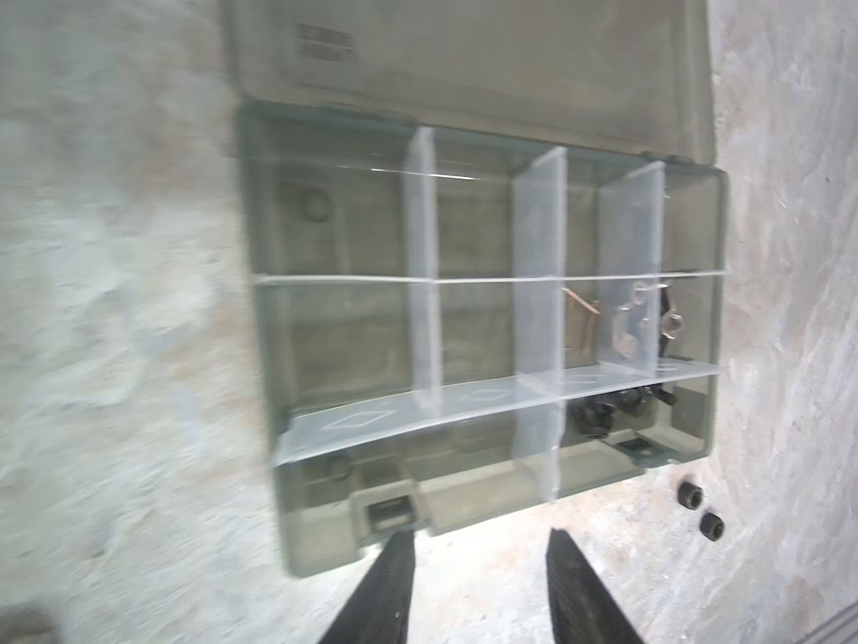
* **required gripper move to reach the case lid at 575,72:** right by 70 millimetres, up by 133 millimetres and forward by 242 millimetres
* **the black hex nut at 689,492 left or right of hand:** right
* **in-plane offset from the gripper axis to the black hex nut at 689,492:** right by 200 millimetres and down by 181 millimetres
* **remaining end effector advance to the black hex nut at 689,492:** 179 millimetres
